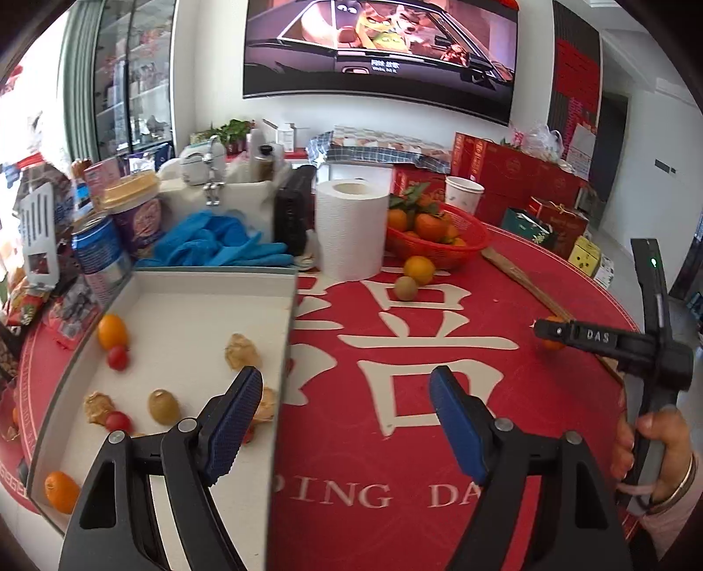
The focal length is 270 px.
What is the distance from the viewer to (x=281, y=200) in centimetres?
29.6

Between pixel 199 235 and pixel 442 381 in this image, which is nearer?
pixel 442 381

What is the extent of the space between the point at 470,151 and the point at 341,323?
151.9 cm

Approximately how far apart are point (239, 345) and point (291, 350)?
5.0cm

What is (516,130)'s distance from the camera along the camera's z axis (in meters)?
1.400

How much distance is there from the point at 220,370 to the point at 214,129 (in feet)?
6.592

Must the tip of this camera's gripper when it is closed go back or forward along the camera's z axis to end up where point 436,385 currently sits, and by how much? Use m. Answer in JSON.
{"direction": "back", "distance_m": 0.028}

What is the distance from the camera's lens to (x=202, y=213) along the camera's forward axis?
28.0 cm

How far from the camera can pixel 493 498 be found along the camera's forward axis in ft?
0.142

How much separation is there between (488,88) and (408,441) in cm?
208.6

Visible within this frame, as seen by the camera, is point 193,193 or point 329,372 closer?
point 329,372

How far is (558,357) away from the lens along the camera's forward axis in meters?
0.231

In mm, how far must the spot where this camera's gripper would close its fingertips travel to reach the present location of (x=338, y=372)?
90

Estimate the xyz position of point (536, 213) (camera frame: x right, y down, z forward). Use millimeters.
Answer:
(1078, -488, 1186)

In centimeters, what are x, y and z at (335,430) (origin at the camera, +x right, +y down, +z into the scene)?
(-0.7, 9.3, 17.7)

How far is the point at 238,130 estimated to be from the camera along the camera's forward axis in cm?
147.0

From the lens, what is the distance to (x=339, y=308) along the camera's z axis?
0.276 m

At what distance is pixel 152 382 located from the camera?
18.3 centimetres

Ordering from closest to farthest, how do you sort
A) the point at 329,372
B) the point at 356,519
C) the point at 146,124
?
the point at 356,519
the point at 329,372
the point at 146,124

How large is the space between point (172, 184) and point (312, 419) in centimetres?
34.7

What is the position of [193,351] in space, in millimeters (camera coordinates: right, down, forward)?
(-138, 47, 216)

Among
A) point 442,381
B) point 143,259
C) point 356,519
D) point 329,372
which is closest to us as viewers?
point 442,381

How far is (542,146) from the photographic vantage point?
1.105 meters

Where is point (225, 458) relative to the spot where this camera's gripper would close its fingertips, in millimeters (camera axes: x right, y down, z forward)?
(-37, 15, -63)

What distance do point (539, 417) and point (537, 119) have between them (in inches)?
88.11

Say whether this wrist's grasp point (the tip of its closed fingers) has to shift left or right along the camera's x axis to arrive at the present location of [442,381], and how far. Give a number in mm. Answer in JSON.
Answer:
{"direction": "right", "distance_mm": 38}

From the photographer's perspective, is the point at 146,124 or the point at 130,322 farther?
the point at 146,124
